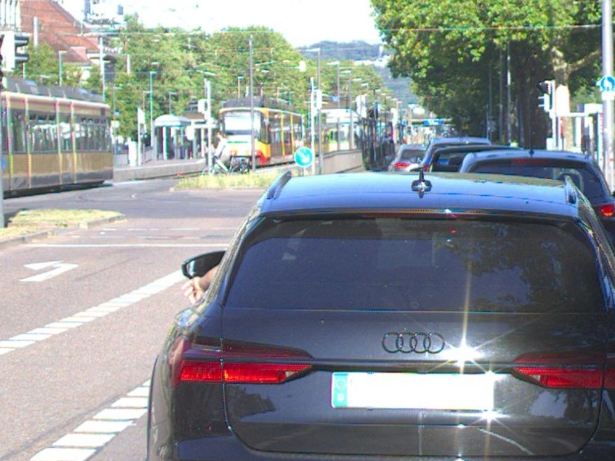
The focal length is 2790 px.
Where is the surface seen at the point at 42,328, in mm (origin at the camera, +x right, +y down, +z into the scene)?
(-2117, 776, 22469)

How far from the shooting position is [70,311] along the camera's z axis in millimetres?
24504

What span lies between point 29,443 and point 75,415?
51.6 inches

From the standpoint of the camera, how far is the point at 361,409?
8.83 m

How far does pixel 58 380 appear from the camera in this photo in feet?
58.8

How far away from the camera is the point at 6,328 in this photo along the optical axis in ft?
73.6

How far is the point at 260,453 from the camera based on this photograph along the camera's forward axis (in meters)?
8.81

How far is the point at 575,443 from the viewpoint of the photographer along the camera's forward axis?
8725mm

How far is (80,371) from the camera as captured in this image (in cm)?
1860

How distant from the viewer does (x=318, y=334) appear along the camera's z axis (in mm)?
8803

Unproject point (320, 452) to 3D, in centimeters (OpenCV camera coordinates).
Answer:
(4, 69, 873)

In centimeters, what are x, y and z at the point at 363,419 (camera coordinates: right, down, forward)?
(18, 59, 882)

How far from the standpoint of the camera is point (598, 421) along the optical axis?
346 inches

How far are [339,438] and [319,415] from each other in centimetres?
12
